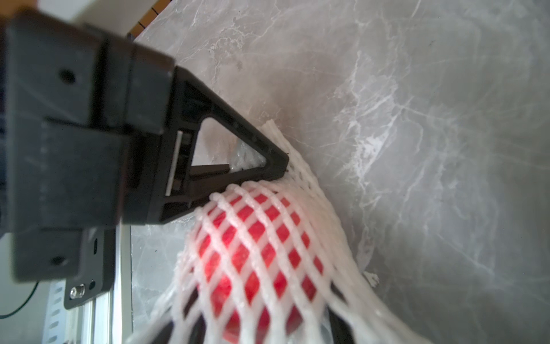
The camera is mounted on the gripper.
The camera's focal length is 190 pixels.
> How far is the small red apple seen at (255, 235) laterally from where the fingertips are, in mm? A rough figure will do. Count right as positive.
-6
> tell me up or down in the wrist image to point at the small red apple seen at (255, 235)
up
